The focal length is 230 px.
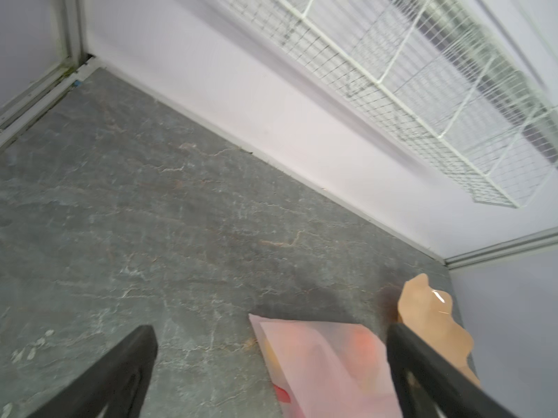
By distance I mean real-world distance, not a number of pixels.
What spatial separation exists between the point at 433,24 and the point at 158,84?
49.9cm

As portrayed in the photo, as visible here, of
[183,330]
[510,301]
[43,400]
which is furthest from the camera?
[510,301]

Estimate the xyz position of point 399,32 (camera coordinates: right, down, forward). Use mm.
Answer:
(189, -261, 379)

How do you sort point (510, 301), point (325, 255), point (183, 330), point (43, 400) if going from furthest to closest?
1. point (510, 301)
2. point (325, 255)
3. point (183, 330)
4. point (43, 400)

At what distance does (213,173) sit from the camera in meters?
0.475

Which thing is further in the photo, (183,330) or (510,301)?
(510,301)

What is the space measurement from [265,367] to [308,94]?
1.537ft

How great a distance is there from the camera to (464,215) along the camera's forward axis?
69.6 centimetres

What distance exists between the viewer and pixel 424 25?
14.23 inches

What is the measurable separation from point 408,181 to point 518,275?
1.479 feet

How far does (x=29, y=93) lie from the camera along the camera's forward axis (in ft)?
1.188

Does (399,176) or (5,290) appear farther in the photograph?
(399,176)

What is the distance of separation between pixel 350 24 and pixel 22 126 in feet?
1.710

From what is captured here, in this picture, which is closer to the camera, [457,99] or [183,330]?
[183,330]

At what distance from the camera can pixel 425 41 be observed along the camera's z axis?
1.249 feet

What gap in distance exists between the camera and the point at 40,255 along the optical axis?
0.282 meters

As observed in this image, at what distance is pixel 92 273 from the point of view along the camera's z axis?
0.995 ft

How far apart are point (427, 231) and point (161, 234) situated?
0.769 meters

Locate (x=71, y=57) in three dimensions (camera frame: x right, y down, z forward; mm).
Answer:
(-397, -269, 422)

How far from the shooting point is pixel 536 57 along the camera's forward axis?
0.378m

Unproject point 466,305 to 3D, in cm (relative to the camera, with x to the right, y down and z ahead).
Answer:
(59.6, 28.8, 79.0)

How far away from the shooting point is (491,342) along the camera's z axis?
0.711 m

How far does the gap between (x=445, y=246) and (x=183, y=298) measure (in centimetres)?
83.9
